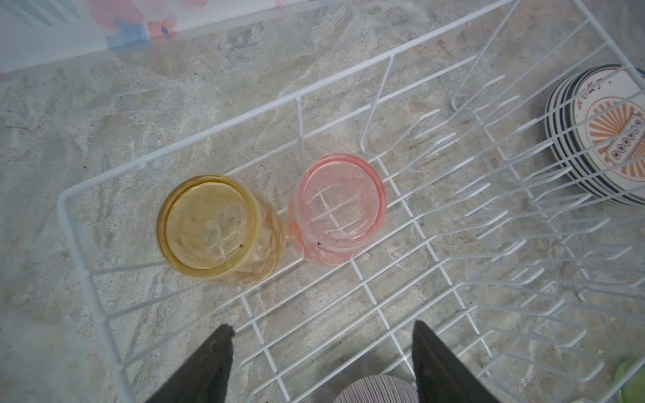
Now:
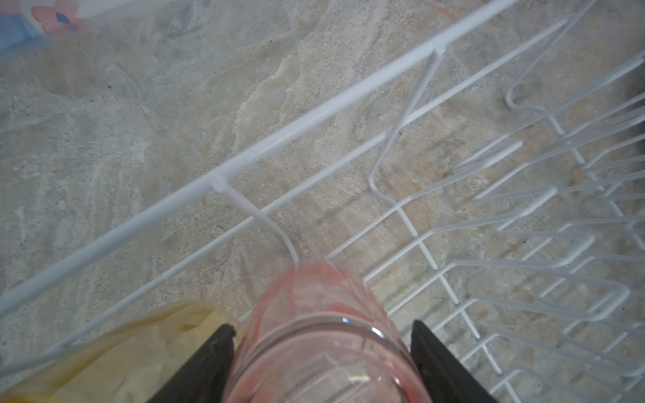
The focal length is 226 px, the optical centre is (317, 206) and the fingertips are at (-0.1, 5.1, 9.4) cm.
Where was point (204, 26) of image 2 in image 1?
[259, 42]
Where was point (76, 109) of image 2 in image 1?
[173, 85]
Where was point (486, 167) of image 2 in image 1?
[437, 145]
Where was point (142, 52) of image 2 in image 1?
[218, 55]
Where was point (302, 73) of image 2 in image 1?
[320, 77]
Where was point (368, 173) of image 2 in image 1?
[360, 139]
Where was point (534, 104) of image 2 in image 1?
[466, 107]
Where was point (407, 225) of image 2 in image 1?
[382, 168]
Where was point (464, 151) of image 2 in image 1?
[423, 134]
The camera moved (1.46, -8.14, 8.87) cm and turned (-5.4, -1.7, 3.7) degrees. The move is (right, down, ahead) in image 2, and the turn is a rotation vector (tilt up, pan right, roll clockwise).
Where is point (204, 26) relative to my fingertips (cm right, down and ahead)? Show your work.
In image 1: (259, 42)
Lens distortion: small
Without the rotation = (259, 42) rotated by (5.4, 1.7, -3.7) degrees = (250, 13)
Shift in x = 250 - 204 = 46 px
Pixels from centre = 250 - 317 = -67 px
Depth = (focal length * move right - pixels from centre * move ahead) / shift = (226 * 1.46 - (-67) * 8.87) / 46 = (329.96 - (-594.29)) / 46 = 924.25 / 46 = 20.1 cm
Right of the camera: about -10.0 cm
Down from the camera: about -15.0 cm
Offset = (right, down, depth) - fingertips = (-10.0, -15.0, 20.1) - (-0.1, 5.1, 9.4) = (-9.9, -20.1, 10.7) cm
Is that point where the fingertips would close? no
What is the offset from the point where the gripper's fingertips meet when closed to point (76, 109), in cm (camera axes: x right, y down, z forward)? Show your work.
In image 1: (173, 85)
Lens distortion: small
Without the rotation = (173, 85) rotated by (5.4, 1.7, -3.7) degrees = (166, 69)
Shift in x = 166 - 76 = 90 px
Pixels from centre = 166 - 317 = -151 px
Depth = (focal length * move right - pixels from centre * move ahead) / shift = (226 * 1.46 - (-151) * 8.87) / 90 = (329.96 - (-1339.37)) / 90 = 1669.33 / 90 = 18.5 cm
Right of the camera: about -19.7 cm
Down from the camera: about -7.5 cm
Offset = (right, down, depth) - fingertips = (-19.7, -7.5, 18.5) - (-0.1, 5.1, 9.4) = (-19.6, -12.6, 9.1) cm
Is that point where the fingertips would close? no
